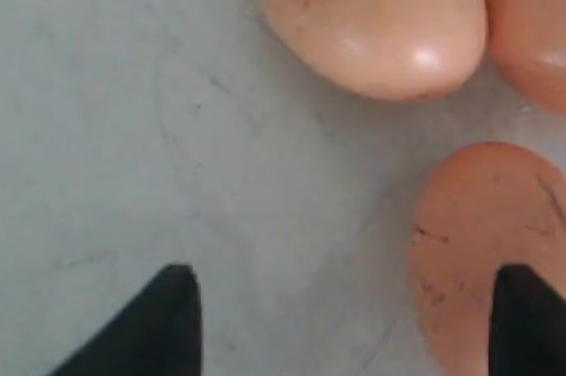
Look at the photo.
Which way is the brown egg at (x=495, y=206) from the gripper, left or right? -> right
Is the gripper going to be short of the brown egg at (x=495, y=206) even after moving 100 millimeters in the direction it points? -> no
